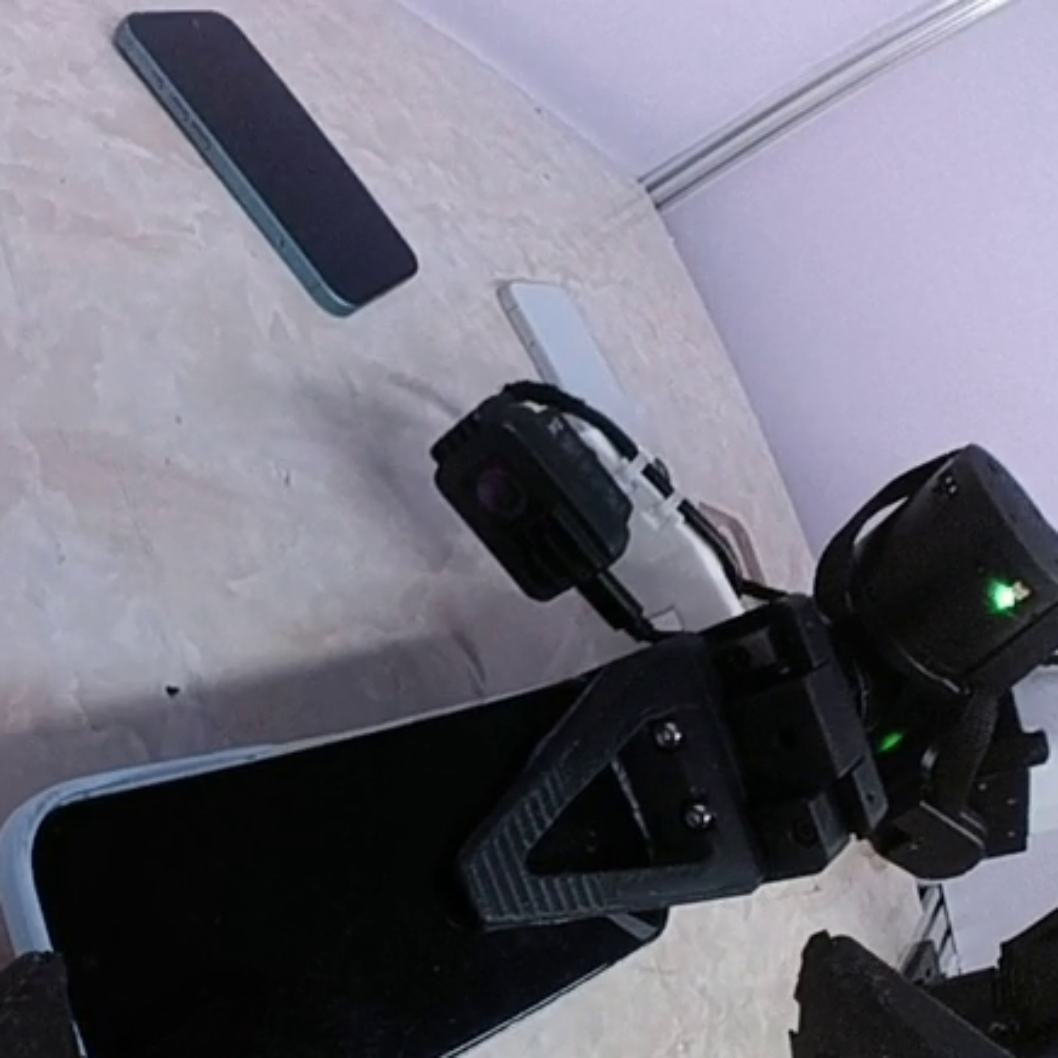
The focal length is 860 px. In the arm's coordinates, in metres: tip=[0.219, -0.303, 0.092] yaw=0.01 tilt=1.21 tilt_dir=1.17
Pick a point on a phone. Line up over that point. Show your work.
Phone: pixel (268, 940)
Spot straight below the gripper: (196, 1015)
Gap right in the picture ≈ 0.012 m
Gap up in the picture ≈ 0.015 m
Picture right, in the arm's axes = (cos(yaw), sin(yaw)) = (cos(0.01), sin(0.01)) = (1.000, 0.010)
Picture up, in the arm's axes = (-sin(yaw), cos(yaw)) = (-0.010, 1.000)
Move = gap right * picture right + gap up * picture up = 0.012 * (1.000, 0.010) + 0.015 * (-0.010, 1.000) = (0.012, 0.015) m
New position = tip + move = (0.219, -0.303) + (0.012, 0.015) = (0.231, -0.288) m
Length of the move = sqrt(0.012^2 + 0.015^2) = 0.019 m
Lined up already (within 0.02 m)? 0.019 < 0.02, so yes
